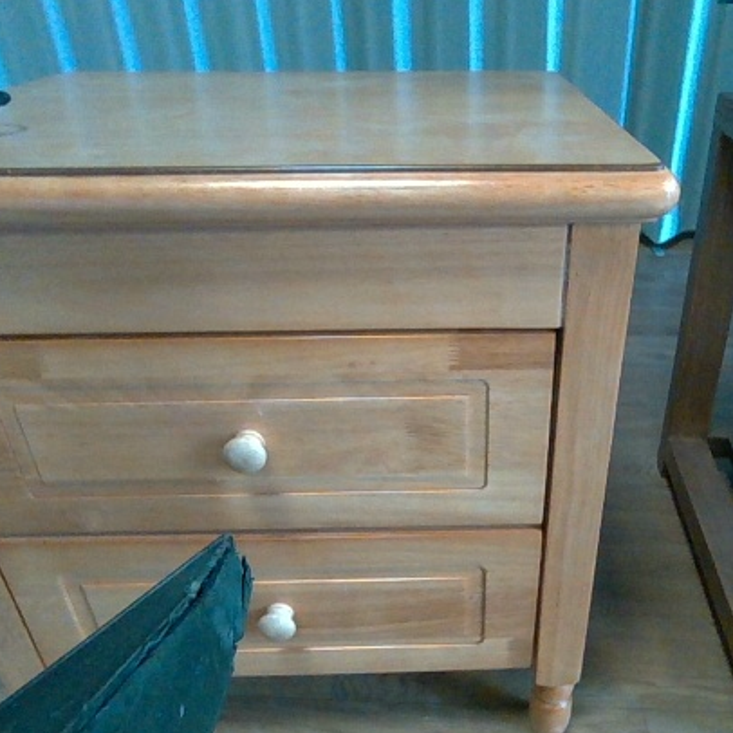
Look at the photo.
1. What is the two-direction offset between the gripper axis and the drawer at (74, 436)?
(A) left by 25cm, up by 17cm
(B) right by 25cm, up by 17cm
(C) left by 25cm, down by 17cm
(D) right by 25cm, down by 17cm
C
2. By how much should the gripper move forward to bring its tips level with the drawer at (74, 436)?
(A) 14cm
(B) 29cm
B
